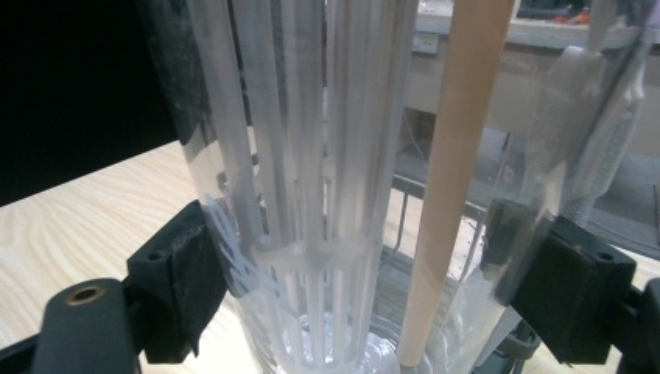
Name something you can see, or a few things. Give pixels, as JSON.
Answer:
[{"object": "pale wooden stick", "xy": [453, 178]}, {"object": "cup", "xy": [312, 156]}]

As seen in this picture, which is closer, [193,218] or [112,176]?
[193,218]

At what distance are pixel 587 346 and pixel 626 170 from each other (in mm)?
2166

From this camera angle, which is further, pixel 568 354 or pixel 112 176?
pixel 112 176

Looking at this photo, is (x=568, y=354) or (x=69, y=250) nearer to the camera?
(x=568, y=354)

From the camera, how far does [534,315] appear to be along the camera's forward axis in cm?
7.7

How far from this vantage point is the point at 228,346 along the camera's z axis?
245 millimetres

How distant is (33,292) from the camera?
0.283m

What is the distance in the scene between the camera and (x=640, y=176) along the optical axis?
5.376 feet

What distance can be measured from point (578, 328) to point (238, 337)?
0.234 m

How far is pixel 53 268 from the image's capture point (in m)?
0.305

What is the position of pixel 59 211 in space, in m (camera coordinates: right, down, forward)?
(-0.302, 0.027, 0.376)

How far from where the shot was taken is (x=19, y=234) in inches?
13.50

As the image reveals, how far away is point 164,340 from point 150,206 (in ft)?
1.185

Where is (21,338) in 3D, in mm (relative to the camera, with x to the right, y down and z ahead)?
(-228, 112, 249)

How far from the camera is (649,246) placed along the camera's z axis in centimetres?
122.5

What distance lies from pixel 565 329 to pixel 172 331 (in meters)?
0.080

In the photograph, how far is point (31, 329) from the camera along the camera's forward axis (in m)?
0.254
